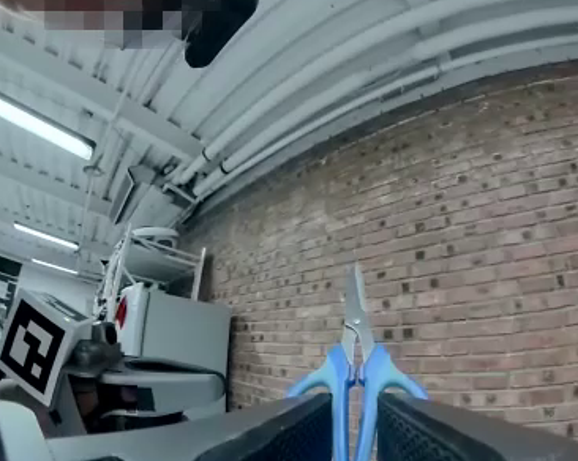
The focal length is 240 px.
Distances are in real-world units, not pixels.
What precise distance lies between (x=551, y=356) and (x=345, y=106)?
1.464 meters

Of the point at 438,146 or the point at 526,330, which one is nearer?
the point at 526,330

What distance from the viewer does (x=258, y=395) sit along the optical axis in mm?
1133

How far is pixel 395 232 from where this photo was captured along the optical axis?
92.9 centimetres

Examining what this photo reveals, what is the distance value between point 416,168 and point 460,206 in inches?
11.68

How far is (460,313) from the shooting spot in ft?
2.029

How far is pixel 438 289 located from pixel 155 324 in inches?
50.82

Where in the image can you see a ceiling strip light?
(29, 119)

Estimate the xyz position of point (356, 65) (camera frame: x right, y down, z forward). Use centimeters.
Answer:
(33.3, -98.2, 127.2)

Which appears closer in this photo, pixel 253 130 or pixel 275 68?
pixel 275 68

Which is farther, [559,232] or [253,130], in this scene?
[253,130]

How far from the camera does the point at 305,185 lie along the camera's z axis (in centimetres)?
150.4

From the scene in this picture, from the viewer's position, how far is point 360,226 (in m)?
1.073

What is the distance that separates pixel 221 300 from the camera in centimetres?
170.6

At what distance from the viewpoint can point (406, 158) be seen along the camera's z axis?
3.416ft

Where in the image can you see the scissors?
(356, 349)

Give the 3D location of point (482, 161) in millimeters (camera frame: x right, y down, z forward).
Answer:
(752, -320, 767)

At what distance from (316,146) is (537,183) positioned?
1.292m

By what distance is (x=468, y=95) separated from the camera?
93.7cm
